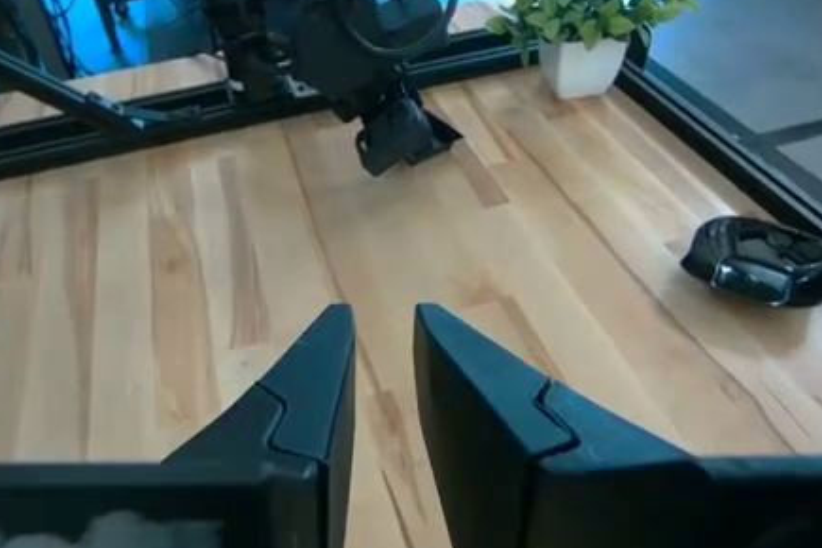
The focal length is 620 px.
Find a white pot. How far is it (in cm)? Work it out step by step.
Pixel: (579, 68)
Edges: (543, 70), (619, 68)
Size in the image = sqrt((619 - 543)^2 + (70 - 68)^2) = 76 px
Physical size: about 7.1 cm
Distance = focal length * physical size / size in the image = 620 * 7.1 / 76 = 57.9 cm
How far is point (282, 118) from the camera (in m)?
0.654
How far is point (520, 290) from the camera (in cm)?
45.5
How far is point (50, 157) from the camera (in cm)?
61.8
